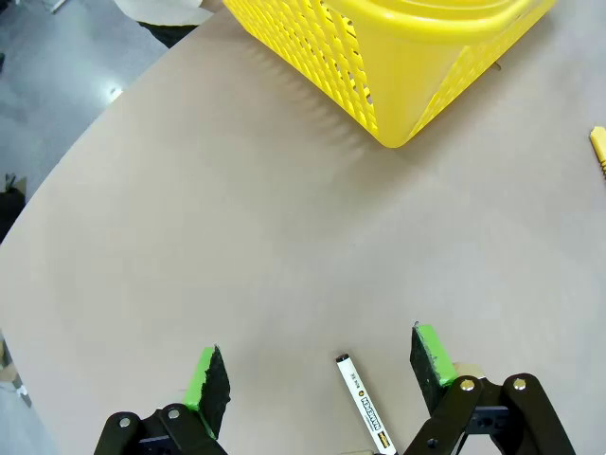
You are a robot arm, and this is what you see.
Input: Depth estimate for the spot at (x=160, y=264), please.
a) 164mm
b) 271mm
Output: b
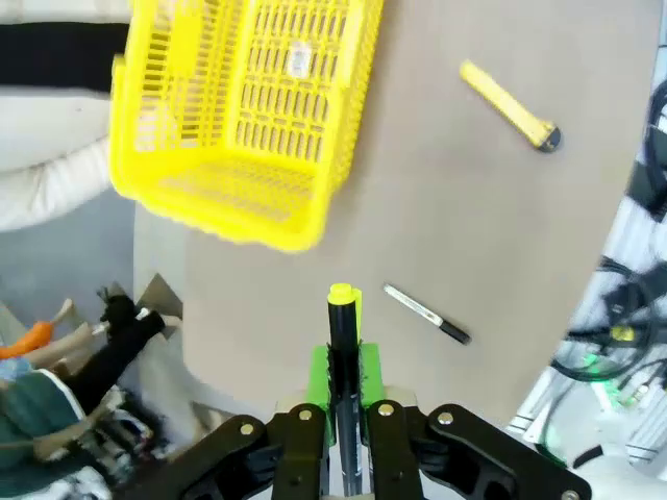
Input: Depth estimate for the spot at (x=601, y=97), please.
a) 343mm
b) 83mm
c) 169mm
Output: a
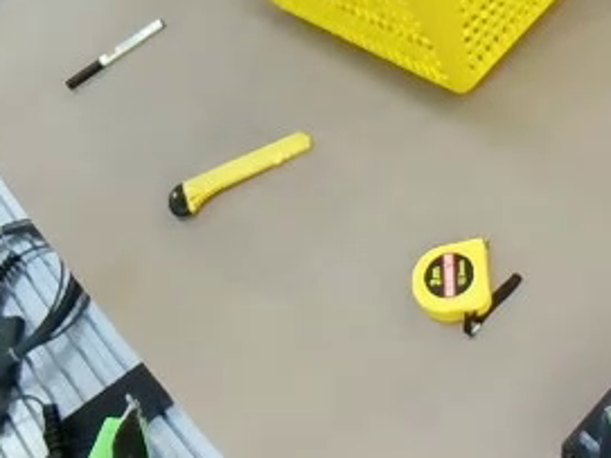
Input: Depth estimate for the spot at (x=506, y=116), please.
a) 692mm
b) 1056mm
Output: a
